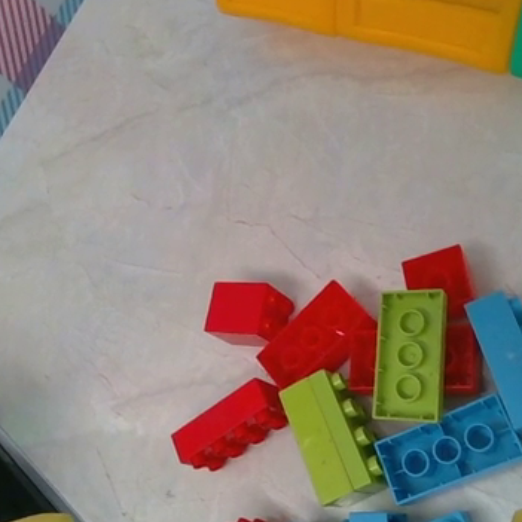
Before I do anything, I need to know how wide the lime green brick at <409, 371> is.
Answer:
Approximately 33 millimetres.
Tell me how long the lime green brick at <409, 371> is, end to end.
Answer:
Roughly 63 millimetres.
